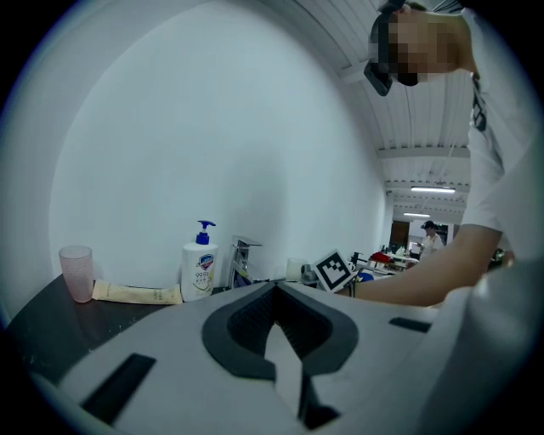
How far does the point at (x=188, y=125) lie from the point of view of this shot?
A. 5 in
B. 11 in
B

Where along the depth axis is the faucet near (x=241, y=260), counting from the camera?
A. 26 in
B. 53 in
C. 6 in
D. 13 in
D

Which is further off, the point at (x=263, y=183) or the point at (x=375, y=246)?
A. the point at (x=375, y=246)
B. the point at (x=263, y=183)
A

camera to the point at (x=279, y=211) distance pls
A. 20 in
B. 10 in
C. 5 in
A

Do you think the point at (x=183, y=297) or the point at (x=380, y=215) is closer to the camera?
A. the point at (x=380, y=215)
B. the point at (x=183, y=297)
B

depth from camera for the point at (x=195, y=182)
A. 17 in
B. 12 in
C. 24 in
B

